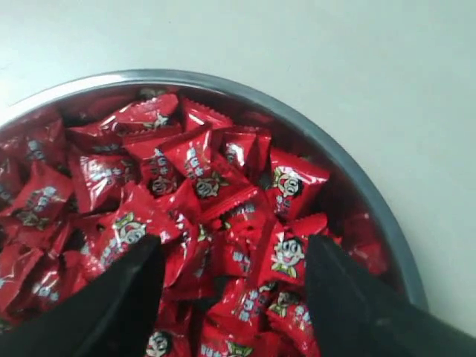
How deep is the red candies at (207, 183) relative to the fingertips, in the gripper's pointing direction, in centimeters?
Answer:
5.4
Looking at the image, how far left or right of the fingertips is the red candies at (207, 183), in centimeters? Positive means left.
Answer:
1.2
